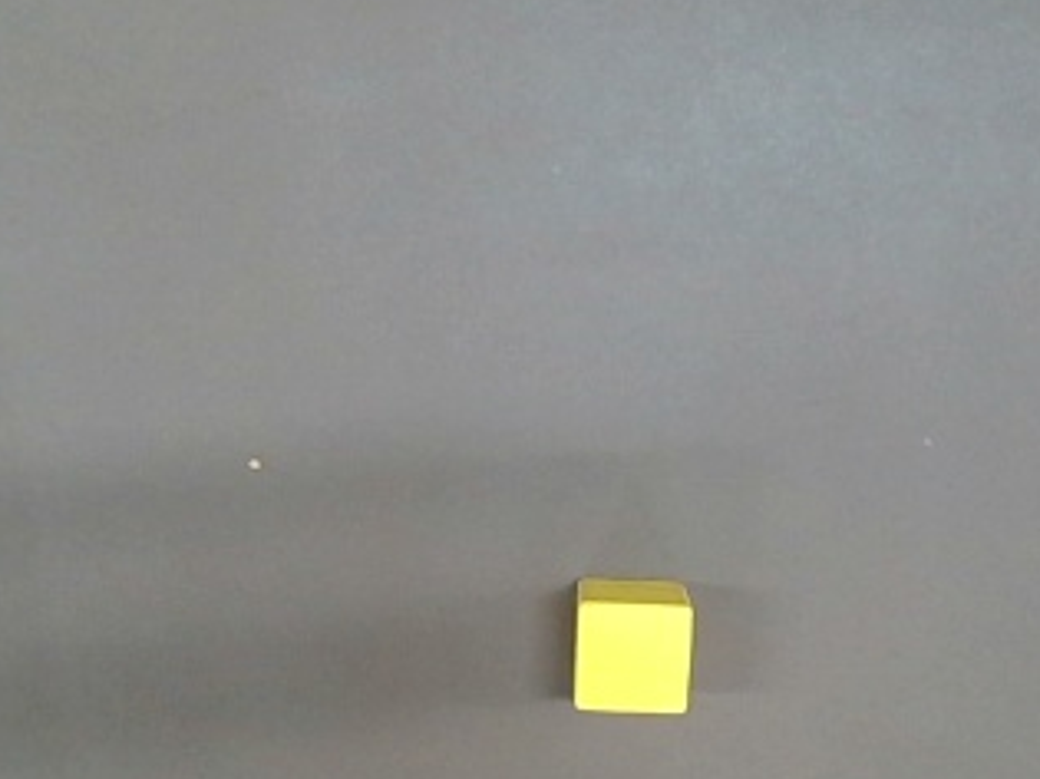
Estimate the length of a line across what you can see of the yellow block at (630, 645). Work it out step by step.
Actual size ≈ 5.0 cm
Endpoints: (576, 645), (691, 645)
Apparent size = 691 - 576 = 115 px
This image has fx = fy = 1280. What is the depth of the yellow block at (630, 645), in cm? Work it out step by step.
Depth = focal length × actual size / apparent size = 1280 × 5.0 / 115 = 55.7 cm
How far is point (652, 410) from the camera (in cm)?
58.3
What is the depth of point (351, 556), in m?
0.596
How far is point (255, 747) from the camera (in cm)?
61.2
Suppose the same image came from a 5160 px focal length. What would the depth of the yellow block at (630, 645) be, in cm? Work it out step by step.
Depth = focal length × actual size / apparent size = 5160 × 5.0 / 115 = 224.3 cm
